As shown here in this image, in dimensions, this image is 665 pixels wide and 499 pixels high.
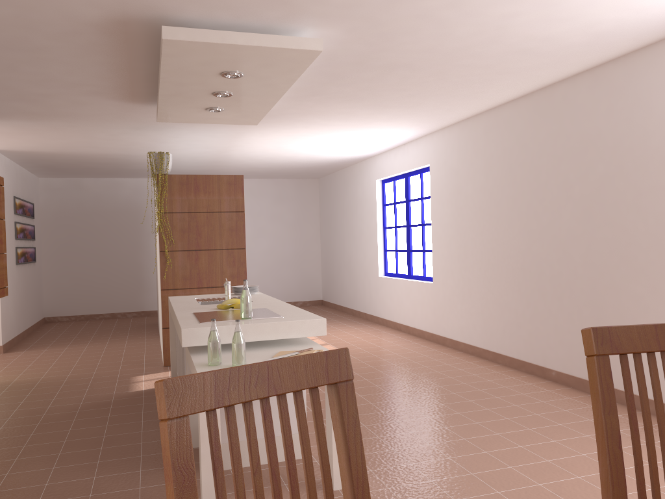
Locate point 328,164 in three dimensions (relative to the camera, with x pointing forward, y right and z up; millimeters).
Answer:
(9265, -68, 1374)

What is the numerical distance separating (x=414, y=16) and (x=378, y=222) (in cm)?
541

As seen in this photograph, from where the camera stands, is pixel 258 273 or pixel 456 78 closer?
pixel 456 78

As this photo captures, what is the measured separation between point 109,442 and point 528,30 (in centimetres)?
369

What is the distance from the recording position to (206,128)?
6185 mm

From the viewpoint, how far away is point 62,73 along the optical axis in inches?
161

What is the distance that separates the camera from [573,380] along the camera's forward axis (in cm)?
467

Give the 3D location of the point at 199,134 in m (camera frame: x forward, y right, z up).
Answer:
(6.46, -1.50, 1.29)

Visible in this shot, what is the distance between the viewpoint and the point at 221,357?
2893mm

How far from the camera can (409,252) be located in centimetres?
776

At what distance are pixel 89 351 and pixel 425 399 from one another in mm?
4507

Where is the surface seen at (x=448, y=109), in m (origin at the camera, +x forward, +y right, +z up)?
(5.61, 1.13, 1.36)

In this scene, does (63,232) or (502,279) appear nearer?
(502,279)

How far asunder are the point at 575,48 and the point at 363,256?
5.58 m

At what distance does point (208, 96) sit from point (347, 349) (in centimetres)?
368

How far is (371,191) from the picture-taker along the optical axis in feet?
28.7

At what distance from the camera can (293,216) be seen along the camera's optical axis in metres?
11.3

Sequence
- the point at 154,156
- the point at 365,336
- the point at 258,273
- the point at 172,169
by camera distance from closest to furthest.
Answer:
the point at 154,156
the point at 365,336
the point at 172,169
the point at 258,273

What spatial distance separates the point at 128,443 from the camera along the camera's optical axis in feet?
12.1

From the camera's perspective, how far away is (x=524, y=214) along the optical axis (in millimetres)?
5213

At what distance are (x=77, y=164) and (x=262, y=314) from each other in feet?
19.8

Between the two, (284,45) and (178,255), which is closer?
(284,45)

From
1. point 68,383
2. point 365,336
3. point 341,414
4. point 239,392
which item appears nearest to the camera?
point 239,392
